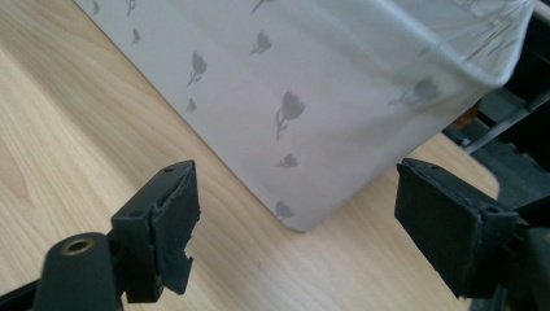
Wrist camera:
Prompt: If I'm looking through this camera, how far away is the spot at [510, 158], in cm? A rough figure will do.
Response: 183 centimetres

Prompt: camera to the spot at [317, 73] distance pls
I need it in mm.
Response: 163 millimetres

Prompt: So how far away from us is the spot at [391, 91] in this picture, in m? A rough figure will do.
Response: 0.14 metres

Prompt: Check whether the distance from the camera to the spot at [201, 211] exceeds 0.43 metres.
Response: No

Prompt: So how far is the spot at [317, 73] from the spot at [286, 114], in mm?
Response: 40 millimetres

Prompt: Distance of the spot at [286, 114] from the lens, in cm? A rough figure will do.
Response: 19 centimetres

